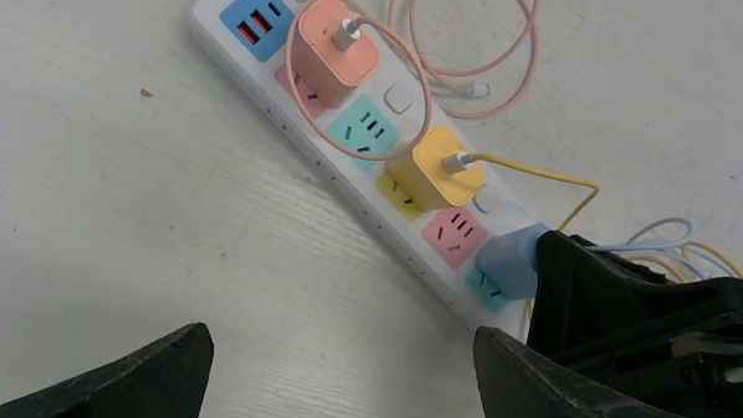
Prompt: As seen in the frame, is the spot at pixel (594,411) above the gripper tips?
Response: Nope.

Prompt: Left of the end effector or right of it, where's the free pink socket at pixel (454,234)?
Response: It's right for the free pink socket at pixel (454,234).

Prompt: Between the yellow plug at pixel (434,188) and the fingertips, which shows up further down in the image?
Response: In the image, the fingertips appear further down.

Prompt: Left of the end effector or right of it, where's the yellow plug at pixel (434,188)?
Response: It's right for the yellow plug at pixel (434,188).

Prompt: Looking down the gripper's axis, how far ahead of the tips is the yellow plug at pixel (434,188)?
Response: It's 0.121 m.

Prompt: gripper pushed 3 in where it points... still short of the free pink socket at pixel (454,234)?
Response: yep

